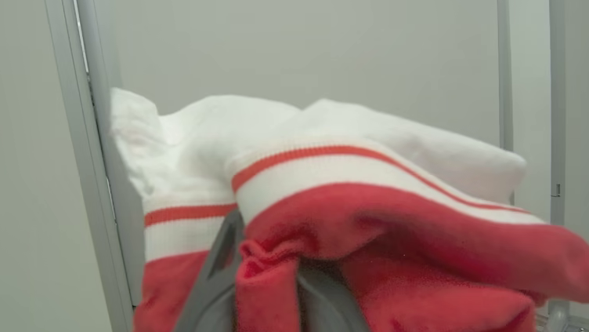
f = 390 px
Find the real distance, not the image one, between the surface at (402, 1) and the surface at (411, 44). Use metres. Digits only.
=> 0.079
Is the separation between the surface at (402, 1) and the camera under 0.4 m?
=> no
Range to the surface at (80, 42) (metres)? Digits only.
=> 0.458
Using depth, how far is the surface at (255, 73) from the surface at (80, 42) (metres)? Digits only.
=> 0.232
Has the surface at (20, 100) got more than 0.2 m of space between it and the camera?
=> yes
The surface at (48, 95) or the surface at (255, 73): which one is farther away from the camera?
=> surface at (255, 73)
